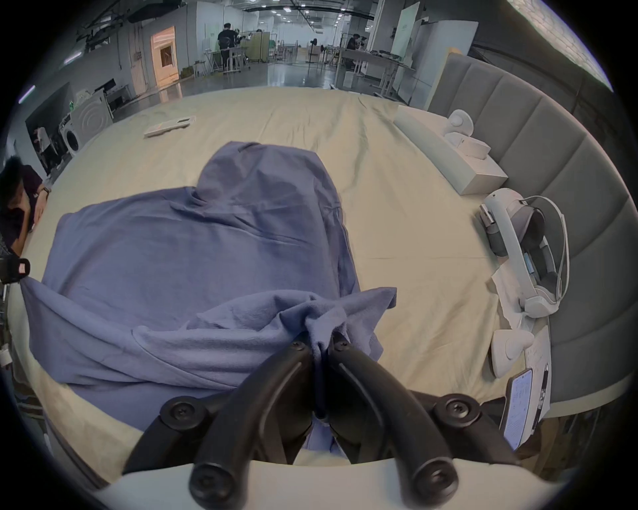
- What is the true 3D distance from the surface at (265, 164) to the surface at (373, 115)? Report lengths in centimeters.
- 42.8 cm.
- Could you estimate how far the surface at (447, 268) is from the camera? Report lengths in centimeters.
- 20.8 cm.
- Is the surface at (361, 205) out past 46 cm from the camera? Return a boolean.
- False
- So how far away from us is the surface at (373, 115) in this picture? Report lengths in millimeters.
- 432 mm.
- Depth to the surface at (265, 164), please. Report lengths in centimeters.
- 21.0 cm.
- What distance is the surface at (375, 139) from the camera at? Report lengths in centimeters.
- 33.9 cm.
